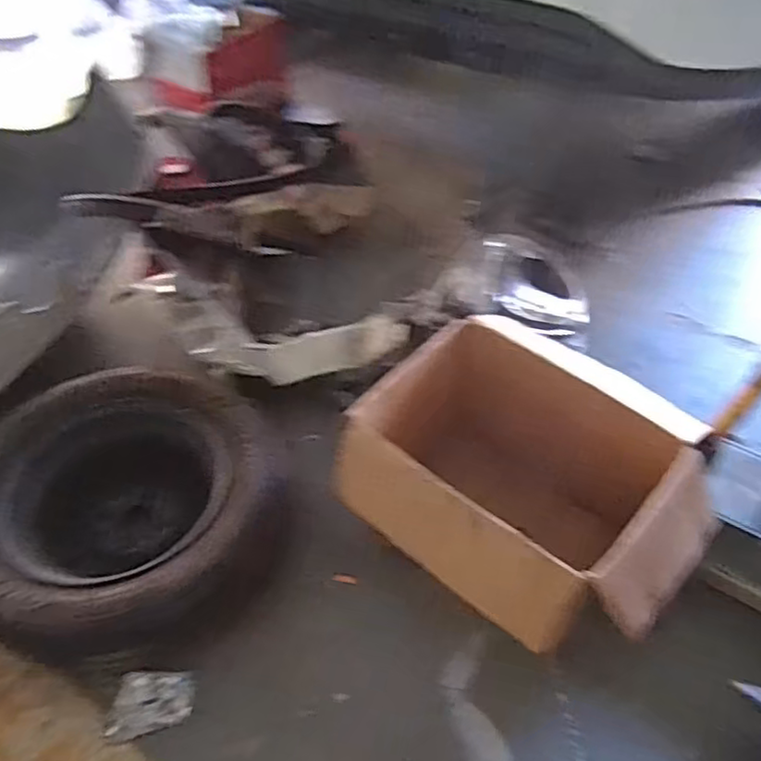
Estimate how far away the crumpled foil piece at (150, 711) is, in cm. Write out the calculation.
Opposite edges: (108, 709), (193, 709)
Real size ~ 12.5 cm
Size in the image = 193 - 108 = 85 px
Focal length ~ 660 px
Depth = focal length * real size / size in the image = 660 * 12.5 / 85 = 97.1 cm
